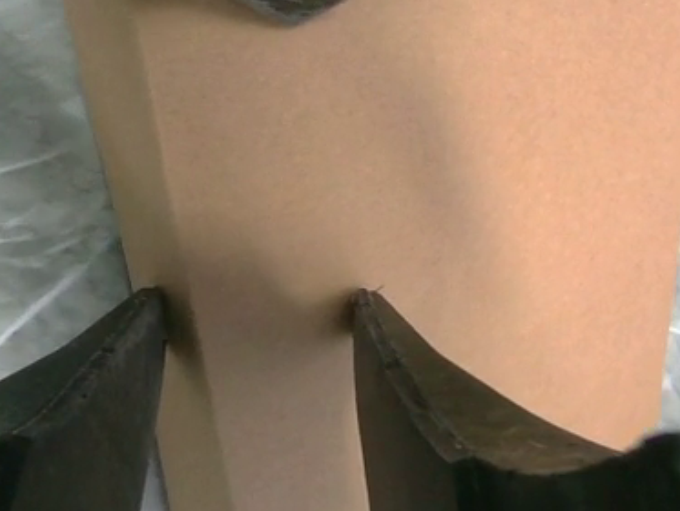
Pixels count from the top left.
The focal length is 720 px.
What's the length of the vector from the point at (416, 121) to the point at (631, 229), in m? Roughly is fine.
0.07

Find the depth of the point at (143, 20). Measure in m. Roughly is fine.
0.11

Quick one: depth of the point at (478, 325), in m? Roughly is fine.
0.17

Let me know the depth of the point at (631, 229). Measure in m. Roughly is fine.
0.18

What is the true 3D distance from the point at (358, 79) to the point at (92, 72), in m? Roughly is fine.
0.05

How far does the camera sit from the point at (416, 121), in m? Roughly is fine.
0.14

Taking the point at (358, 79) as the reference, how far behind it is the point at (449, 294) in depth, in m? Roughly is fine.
0.03

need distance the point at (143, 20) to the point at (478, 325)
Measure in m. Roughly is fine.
0.10

